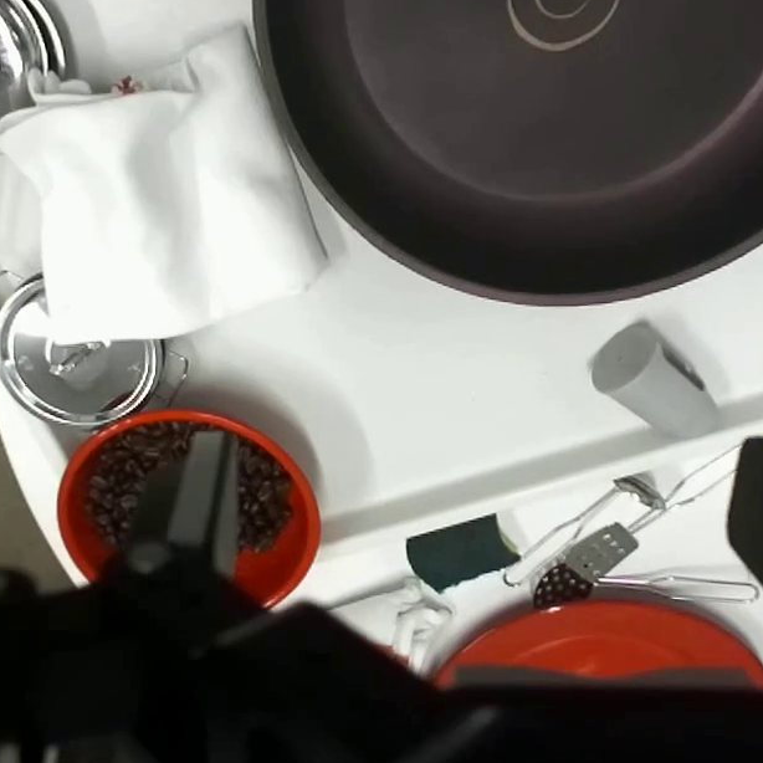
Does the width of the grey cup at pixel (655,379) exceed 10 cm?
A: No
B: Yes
A
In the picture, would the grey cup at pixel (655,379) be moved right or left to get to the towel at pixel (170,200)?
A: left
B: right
A
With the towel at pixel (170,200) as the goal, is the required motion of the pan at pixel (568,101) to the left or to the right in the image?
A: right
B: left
B
